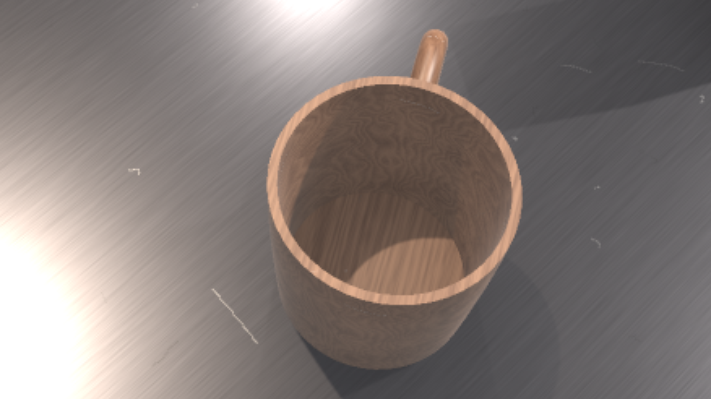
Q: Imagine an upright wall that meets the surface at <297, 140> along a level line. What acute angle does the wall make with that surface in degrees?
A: 3°
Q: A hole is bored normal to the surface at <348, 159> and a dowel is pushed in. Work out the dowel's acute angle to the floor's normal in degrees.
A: 86°
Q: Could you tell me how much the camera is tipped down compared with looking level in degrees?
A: 64°
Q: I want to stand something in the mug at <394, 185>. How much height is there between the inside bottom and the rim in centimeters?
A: 8 centimeters
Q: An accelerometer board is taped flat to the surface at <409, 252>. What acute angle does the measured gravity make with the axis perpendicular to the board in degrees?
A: 0°
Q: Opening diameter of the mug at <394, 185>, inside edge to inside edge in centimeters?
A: 8 centimeters
